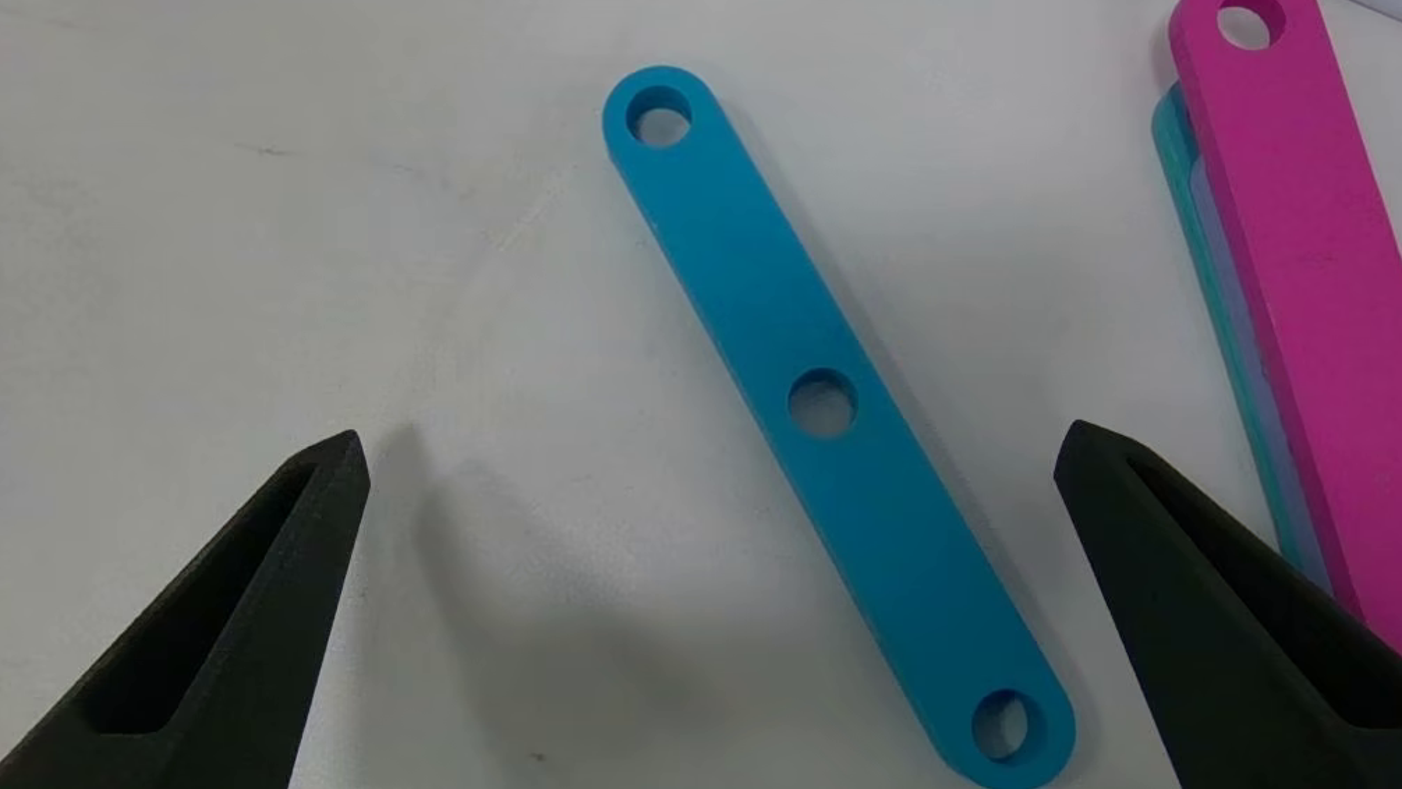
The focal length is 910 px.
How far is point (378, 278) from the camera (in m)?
0.14
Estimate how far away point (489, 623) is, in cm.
13.3
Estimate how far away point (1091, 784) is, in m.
0.12
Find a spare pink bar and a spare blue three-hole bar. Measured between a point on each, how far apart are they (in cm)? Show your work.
Spare pink bar: at (1333, 333), depth ≈ 12.1 cm
Spare blue three-hole bar: at (838, 430), depth ≈ 13.2 cm
Difference across the image ≈ 6.6 cm
Depth difference = 13.2 − 12.1 = 1.1 cm
Distance = √(difference across the image² + depth difference²) = √(6.6² + 1.1²) = 6.7 cm
